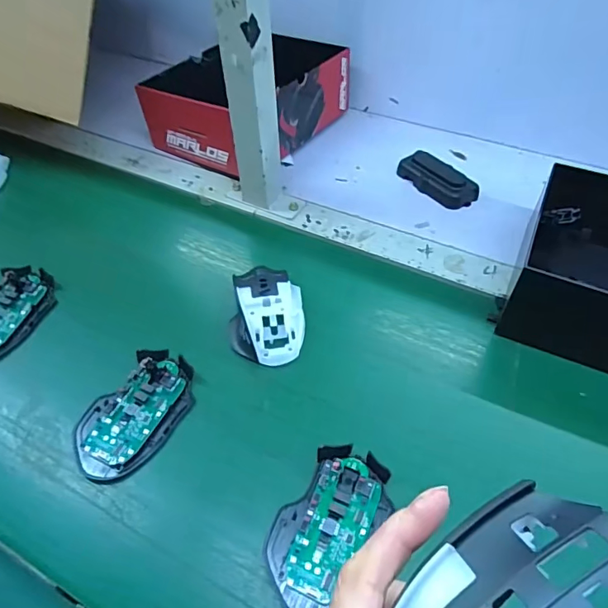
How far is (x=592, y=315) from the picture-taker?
0.41 m

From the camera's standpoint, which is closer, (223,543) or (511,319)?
(223,543)

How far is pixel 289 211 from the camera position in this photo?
1.900 feet

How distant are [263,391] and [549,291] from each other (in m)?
0.27

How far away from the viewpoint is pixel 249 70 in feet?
1.49

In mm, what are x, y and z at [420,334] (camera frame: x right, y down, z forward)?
(112, 29, 460)

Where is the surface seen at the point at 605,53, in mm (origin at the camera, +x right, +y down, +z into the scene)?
(377, -314, 598)

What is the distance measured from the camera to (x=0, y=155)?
24.81 inches

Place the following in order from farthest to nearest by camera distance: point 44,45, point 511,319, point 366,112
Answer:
point 366,112 > point 44,45 > point 511,319

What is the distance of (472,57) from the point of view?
2.127 ft

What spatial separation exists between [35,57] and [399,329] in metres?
0.50

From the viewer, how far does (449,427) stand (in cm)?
39.1

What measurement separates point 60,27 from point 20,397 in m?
0.40

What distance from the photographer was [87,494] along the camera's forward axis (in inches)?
14.28

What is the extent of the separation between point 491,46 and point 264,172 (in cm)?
36.2

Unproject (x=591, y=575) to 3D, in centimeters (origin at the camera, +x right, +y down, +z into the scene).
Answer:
(8.4, 7.9, 14.0)

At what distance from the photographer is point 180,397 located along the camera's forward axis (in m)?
0.41

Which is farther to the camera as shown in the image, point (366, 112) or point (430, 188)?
point (366, 112)

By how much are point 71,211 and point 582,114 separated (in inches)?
26.49

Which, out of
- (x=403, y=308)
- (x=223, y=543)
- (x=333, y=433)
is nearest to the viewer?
(x=223, y=543)

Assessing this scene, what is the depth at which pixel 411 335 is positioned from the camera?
18.05 inches

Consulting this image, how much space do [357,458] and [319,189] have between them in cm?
36.0

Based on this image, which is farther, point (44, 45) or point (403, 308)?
point (44, 45)
